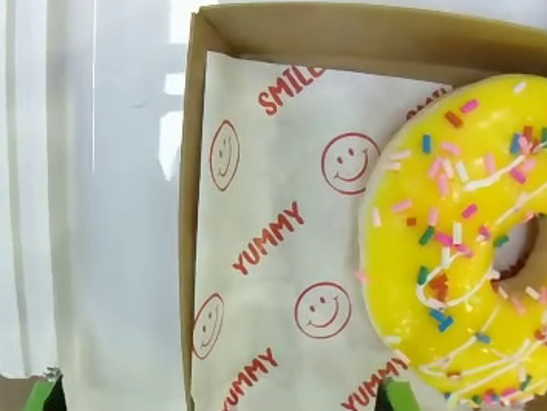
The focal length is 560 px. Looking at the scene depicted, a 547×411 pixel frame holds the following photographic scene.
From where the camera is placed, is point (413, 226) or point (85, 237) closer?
point (413, 226)

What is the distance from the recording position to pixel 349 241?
161 mm

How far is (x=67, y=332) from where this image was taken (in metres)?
0.154

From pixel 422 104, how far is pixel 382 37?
2.6cm

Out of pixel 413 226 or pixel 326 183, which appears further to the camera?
pixel 326 183

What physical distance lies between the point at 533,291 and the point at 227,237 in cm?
8.7

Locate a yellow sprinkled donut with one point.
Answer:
[512, 244]

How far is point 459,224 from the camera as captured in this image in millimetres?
131

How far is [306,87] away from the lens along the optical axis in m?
0.150

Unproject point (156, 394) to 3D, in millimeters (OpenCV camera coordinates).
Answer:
(-37, 61, 169)

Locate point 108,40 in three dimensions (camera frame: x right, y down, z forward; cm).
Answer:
(-4.3, -4.5, 14.1)

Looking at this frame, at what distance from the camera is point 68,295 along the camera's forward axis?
0.154m

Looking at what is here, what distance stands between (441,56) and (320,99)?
0.115 feet

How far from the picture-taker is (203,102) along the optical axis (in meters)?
0.129

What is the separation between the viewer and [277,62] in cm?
14.7

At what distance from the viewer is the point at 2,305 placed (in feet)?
0.455

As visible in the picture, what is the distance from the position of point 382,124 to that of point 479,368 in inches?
2.81
